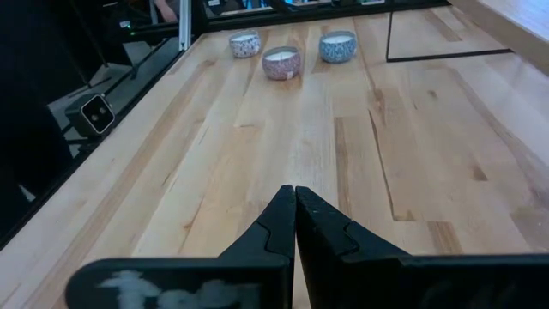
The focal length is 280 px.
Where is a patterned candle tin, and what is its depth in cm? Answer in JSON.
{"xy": [244, 41], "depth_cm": 52.8}
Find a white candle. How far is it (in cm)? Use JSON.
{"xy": [283, 55], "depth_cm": 45.5}
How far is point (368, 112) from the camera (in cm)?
35.0
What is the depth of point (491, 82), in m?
0.359
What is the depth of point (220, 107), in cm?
41.7
